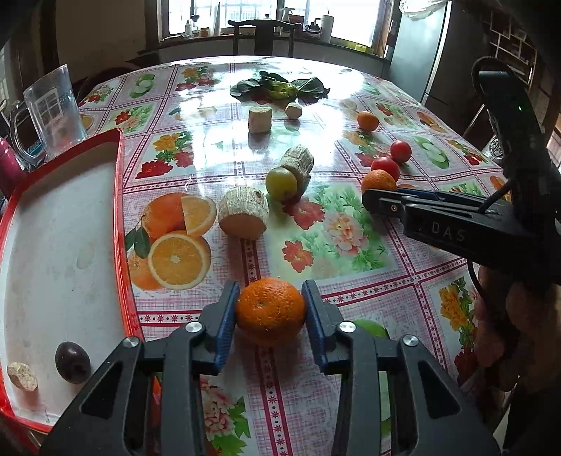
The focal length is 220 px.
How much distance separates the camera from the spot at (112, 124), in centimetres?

27 cm

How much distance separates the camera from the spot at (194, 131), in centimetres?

25 cm

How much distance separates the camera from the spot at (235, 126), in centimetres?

26 cm

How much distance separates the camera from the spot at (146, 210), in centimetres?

16 cm

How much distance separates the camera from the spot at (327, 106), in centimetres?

32 cm

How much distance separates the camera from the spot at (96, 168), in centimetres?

19 cm

